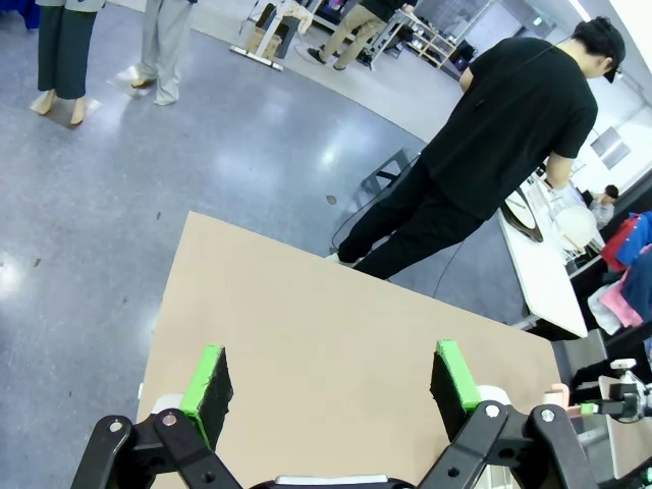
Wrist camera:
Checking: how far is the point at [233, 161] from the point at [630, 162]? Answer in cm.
Best guess: 563.3 cm.
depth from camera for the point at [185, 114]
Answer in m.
Roughly 1.941 m.
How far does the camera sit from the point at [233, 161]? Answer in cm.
Approximately 192.1 cm.
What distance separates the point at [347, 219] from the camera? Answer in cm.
212.6 cm from the camera.
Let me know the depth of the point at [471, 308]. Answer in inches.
About 97.8 in.
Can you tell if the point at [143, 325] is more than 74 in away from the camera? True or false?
false
